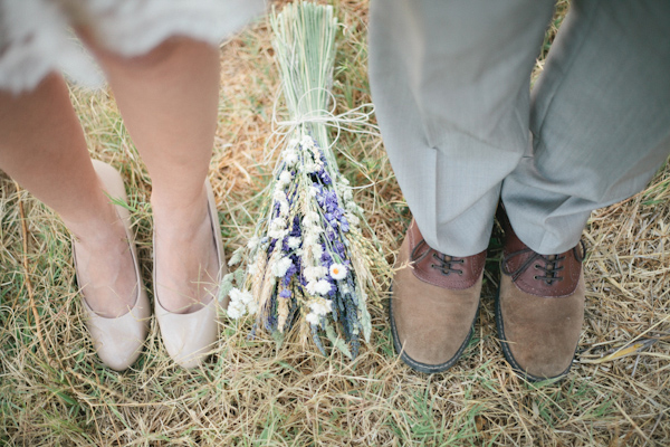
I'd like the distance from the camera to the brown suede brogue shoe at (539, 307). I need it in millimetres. 603 millimetres
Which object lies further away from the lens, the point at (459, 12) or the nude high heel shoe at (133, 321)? The nude high heel shoe at (133, 321)
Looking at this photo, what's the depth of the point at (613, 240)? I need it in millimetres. 691 millimetres
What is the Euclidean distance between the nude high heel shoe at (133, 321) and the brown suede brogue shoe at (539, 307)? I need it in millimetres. 478 millimetres
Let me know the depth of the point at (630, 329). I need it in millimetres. 641 millimetres
